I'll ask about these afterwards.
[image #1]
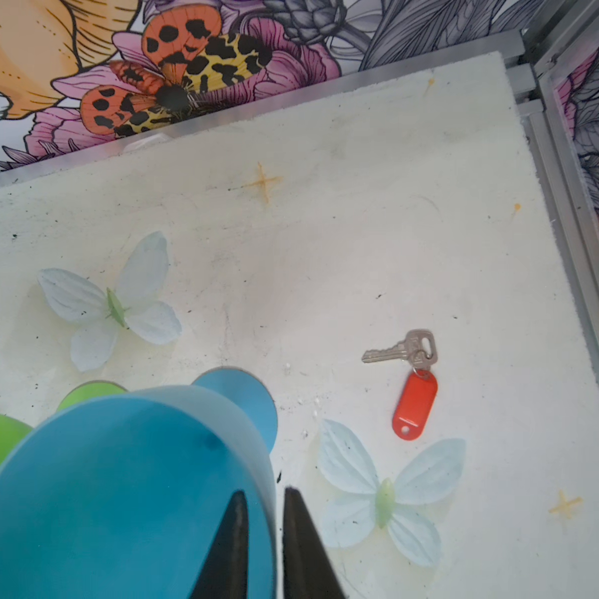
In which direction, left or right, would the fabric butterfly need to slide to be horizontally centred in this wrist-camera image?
Right.

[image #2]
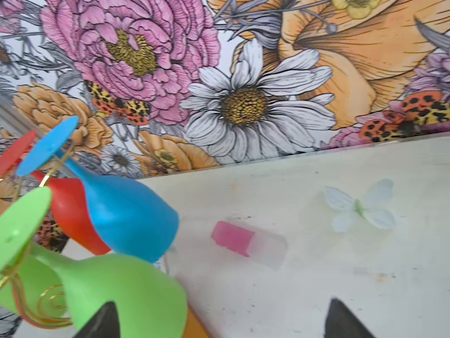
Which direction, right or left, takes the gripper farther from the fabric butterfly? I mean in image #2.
Left.

